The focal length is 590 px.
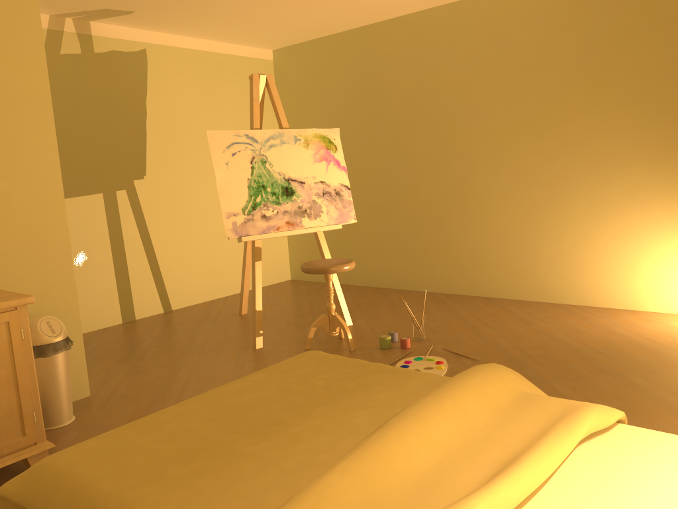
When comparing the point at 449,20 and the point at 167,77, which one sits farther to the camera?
the point at 167,77

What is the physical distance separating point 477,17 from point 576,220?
69.1 inches

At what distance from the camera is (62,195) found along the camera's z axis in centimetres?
305

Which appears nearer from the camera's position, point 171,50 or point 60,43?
point 60,43

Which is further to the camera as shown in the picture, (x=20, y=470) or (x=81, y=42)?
(x=81, y=42)

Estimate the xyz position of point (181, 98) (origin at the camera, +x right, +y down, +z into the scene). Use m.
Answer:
(-1.40, -1.39, 5.22)

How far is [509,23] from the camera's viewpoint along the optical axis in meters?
4.45

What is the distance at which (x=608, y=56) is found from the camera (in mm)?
4045

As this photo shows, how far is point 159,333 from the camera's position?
4440 millimetres

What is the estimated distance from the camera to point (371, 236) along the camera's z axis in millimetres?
5587

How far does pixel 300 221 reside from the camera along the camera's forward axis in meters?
4.10

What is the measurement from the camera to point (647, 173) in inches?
158

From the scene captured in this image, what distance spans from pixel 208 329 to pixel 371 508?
345cm

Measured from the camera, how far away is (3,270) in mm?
2845

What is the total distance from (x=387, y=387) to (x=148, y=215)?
3.69 m

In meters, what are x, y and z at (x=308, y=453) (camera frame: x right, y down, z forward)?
(-0.08, 0.50, 1.46)

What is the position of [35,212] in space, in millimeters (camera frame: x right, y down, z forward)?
(-1524, -211, 2949)

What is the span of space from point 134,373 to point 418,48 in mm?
3426

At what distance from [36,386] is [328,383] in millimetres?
1221

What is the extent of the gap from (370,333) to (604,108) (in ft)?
7.44

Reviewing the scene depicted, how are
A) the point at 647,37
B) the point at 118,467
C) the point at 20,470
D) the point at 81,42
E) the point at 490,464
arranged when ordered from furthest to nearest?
the point at 81,42
the point at 647,37
the point at 20,470
the point at 118,467
the point at 490,464

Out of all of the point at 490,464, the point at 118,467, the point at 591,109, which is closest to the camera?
the point at 490,464

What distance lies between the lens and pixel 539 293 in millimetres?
4611
